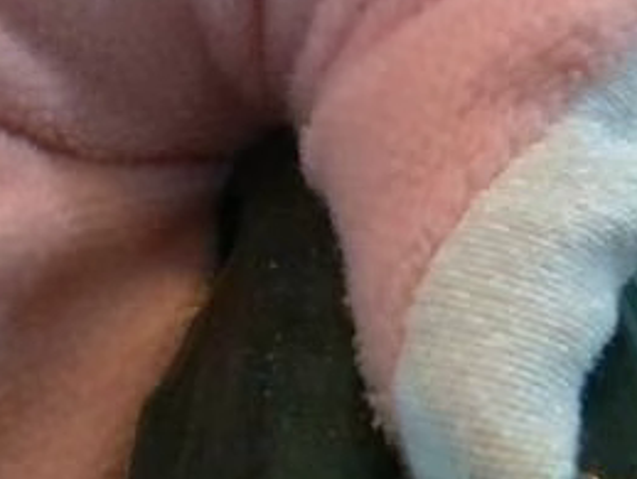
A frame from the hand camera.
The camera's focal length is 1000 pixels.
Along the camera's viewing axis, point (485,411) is 0.058 meters out.
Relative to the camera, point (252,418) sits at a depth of 0.063 meters.
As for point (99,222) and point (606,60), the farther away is point (99,222).
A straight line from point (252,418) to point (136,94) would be 0.032 meters long.
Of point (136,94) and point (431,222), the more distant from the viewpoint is point (136,94).
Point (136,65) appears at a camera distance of 0.081 meters.
